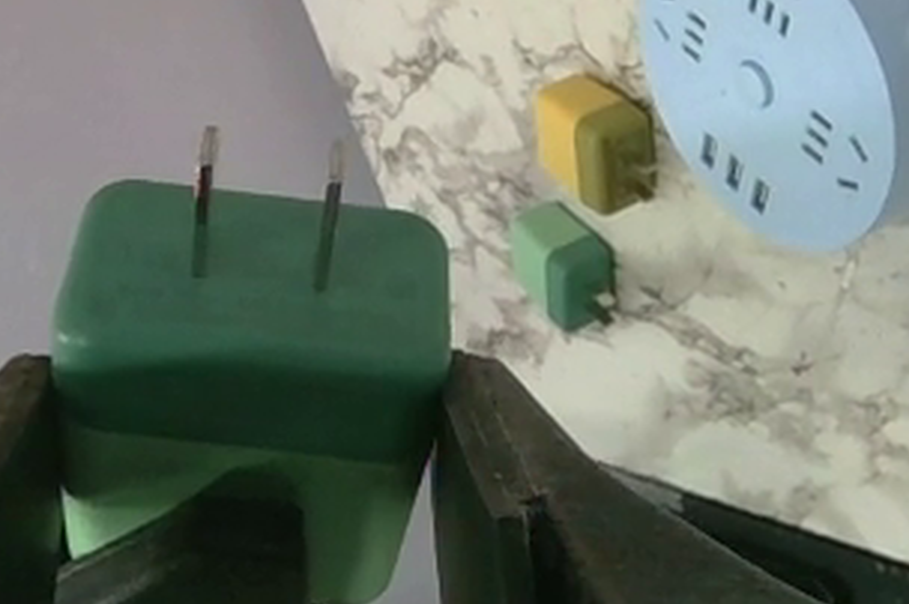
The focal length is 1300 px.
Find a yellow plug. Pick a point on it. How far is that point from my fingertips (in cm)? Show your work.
Where the fingertips would meet: pixel (260, 378), depth ≈ 14.9 cm
Yellow plug: pixel (596, 127), depth ≈ 49.2 cm
Ahead = object depth − fingertip depth = 49.2 − 14.9 = 34.3 cm
Right of the fingertips ≈ 11.1 cm
Down from the fingertips ≈ -5.3 cm
Total distance = √(ahead² + right² + down²) = √(34.3² + 11.1² + (-5.3)²) = 36.4 cm
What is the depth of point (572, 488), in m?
0.100
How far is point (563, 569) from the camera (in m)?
0.086
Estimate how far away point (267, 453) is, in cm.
13.7
